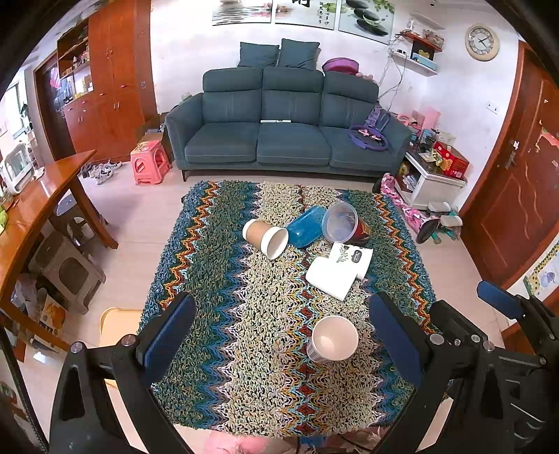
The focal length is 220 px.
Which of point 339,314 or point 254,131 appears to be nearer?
point 339,314

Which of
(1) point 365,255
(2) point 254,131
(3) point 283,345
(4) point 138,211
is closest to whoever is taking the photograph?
(3) point 283,345

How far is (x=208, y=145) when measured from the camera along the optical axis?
1502 mm

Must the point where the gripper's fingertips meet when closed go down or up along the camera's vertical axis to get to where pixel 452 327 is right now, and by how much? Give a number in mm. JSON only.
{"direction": "down", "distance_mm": 22}

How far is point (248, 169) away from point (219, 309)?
4.704 feet

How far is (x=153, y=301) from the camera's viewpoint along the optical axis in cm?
37.0

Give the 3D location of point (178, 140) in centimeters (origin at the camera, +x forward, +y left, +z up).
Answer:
(143.0, 80.0, 73.2)

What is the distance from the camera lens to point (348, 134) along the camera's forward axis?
1737 millimetres

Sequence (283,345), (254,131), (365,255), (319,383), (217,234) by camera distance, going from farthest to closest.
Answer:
1. (254,131)
2. (217,234)
3. (365,255)
4. (283,345)
5. (319,383)

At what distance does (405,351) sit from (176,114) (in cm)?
184.6

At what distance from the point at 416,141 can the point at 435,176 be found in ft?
2.544

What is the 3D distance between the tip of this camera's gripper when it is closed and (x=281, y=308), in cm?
28.4

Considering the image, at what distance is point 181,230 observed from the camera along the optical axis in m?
0.507

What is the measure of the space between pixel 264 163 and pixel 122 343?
1.657 meters

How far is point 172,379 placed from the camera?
275mm

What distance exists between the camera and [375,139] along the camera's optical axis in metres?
1.686

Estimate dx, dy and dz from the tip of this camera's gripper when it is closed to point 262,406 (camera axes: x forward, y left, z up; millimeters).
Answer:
(134, 29, -244)

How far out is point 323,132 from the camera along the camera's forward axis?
70.78 inches

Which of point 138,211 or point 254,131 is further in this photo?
point 254,131

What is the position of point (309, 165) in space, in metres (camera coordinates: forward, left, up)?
(1.630, -0.226, 0.541)

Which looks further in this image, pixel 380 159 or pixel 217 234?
pixel 380 159

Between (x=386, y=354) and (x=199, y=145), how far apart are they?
171.4cm

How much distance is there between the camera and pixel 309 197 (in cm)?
63.1

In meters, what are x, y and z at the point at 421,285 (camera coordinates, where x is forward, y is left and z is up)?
(0.442, -0.350, -0.128)

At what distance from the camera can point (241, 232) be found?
0.520 metres

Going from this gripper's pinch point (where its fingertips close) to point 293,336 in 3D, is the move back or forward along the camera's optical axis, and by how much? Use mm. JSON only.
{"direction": "forward", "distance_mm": 228}

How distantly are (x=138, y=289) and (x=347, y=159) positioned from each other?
173.1cm
